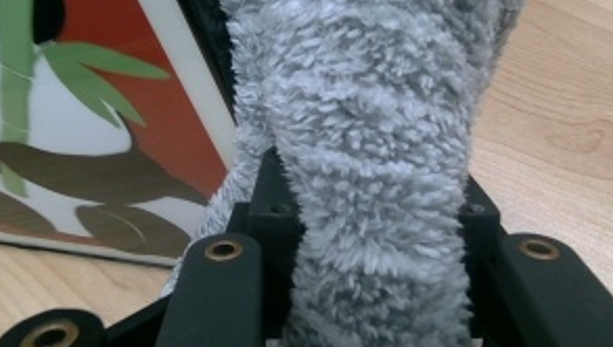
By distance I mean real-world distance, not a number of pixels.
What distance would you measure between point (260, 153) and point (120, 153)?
0.059m

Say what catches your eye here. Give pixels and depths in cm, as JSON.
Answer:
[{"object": "cloth", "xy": [377, 101], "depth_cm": 7.1}]

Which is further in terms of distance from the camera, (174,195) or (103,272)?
(103,272)

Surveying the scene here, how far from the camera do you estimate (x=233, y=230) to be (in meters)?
0.084

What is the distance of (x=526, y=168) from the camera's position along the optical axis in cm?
18.5

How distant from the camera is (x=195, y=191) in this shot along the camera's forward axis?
150 mm

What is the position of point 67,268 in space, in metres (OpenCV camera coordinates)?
(-0.118, 0.047, 0.230)

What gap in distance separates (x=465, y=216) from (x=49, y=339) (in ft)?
0.209

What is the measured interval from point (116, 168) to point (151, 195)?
0.062 feet

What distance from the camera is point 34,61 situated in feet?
0.379

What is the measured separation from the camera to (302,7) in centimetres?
7.3

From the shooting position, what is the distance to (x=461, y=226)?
0.251ft

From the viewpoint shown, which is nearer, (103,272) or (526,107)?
(526,107)

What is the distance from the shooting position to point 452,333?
7.3cm

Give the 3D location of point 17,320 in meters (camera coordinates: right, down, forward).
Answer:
(-0.142, 0.072, 0.229)

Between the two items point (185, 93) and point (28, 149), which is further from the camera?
point (28, 149)

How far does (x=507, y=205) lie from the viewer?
0.183m

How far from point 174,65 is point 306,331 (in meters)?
0.055
